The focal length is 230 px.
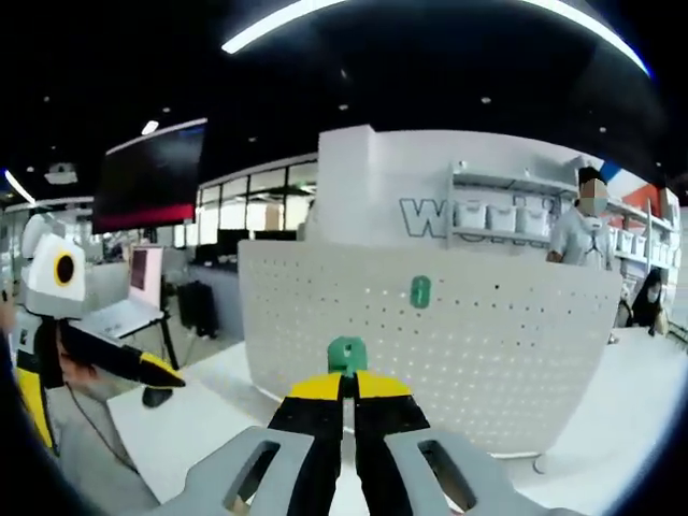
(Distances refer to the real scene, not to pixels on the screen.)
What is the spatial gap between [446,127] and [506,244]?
1609 millimetres

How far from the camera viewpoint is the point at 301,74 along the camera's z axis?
5.487 ft

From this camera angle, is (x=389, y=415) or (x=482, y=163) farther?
(x=482, y=163)

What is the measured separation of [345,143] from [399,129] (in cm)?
73.8

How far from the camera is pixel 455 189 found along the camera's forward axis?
2.342m

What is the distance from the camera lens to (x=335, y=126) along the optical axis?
263.5 cm

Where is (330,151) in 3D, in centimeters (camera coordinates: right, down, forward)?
(-23.4, -152.3, 273.0)

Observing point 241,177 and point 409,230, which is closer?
point 409,230

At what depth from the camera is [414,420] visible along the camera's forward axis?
0.203 ft

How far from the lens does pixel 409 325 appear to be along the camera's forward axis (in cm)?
30.8

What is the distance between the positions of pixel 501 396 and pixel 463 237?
8.256 feet

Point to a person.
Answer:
(586, 231)

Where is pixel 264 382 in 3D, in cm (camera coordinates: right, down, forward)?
(-19.9, 27.7, 47.0)

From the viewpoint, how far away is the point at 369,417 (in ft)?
0.222

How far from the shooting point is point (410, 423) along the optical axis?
6.1cm

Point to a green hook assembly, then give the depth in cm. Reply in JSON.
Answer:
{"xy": [346, 353], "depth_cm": 13.2}

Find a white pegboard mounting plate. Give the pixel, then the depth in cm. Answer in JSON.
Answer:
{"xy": [484, 354], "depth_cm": 26.3}

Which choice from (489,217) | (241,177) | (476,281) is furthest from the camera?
(241,177)

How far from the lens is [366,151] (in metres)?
2.558

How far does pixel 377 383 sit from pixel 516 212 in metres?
2.314
